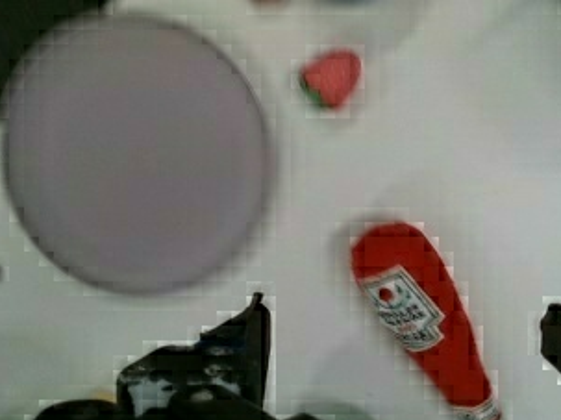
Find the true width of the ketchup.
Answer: I'd estimate 0.055 m.
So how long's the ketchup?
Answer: Looks like 0.199 m.
